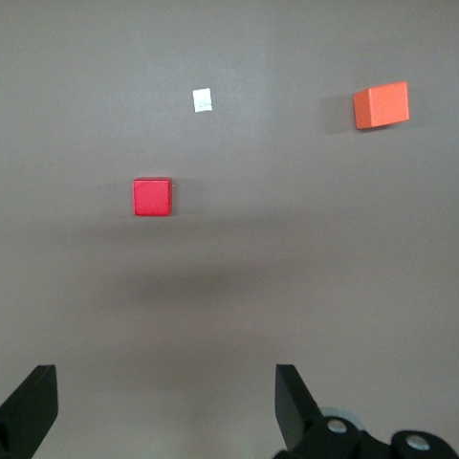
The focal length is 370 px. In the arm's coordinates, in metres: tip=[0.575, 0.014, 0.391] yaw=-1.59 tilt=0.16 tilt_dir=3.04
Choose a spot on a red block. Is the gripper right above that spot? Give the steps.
Red block: pixel (152, 190)
Going straight down, the gripper lands at: (186, 210)
Error right in the picture ≈ -0.044 m
Error up in the picture ≈ 0.037 m
Picture right, in the arm's axes = (cos(yaw), sin(yaw)) = (cos(-1.59), sin(-1.59)) = (-0.019, -1.000)
Picture up, in the arm's axes = (-sin(yaw), cos(yaw)) = (1.000, -0.019)
Move = error right × picture right + error up × picture up = -0.044 × (-0.019, -1.000) + 0.037 × (1.000, -0.019) = (0.038, 0.043) m
New position = tip + move = (0.575, 0.014) + (0.038, 0.043) = (0.613, 0.057) m
Distance to move = √(0.038² + 0.043²) = 0.057 m
Lined up (within 0.02 m)? 0.057 ≥ 0.02, so no
